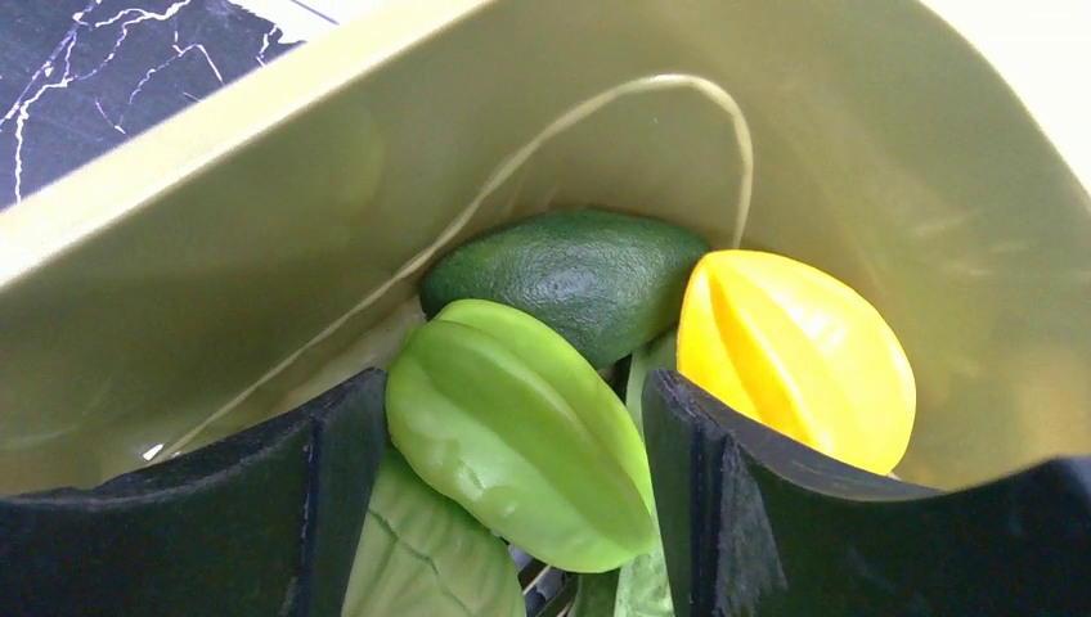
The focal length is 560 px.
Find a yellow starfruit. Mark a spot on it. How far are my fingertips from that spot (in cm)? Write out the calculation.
Where the fingertips would meet: pixel (515, 378), depth ≈ 14.9 cm
Yellow starfruit: pixel (798, 354), depth ≈ 14.9 cm
Forward = object depth - fingertip depth = 14.9 - 14.9 = 0.0 cm
Right of the fingertips ≈ 7.6 cm
Down from the fingertips ≈ -0.6 cm
Distance = √(forward² + right² + down²) = √(0.0² + 7.6² + (-0.6)²) = 7.6 cm
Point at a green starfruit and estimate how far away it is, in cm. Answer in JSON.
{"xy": [513, 411], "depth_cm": 13.3}
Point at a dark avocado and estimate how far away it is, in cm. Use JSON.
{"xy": [566, 270], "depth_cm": 17.0}
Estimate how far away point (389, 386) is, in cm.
14.0
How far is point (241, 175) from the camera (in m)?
0.07
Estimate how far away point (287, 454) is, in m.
0.09
